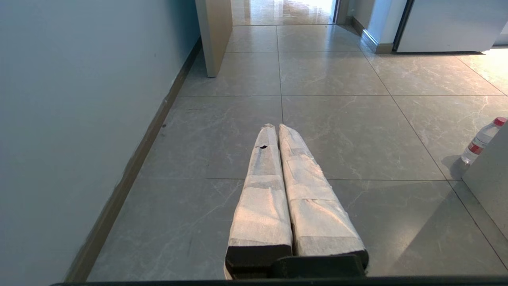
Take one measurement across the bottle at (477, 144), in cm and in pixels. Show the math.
True size ≈ 21.0 cm
Opposite edges: (463, 162), (500, 116)
Size in the image = √((500 - 463)² + (162 - 116)²) = 59 px
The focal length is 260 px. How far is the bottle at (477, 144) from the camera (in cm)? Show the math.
Distance = focal length · true size / size in the image = 260 · 21.0 / 59 = 92.5 cm
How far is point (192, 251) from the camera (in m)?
0.789
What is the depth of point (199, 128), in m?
1.243
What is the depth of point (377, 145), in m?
1.117
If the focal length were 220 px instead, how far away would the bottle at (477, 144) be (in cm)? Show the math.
Distance = focal length · true size / size in the image = 220 · 21.0 / 59 = 78.3 cm
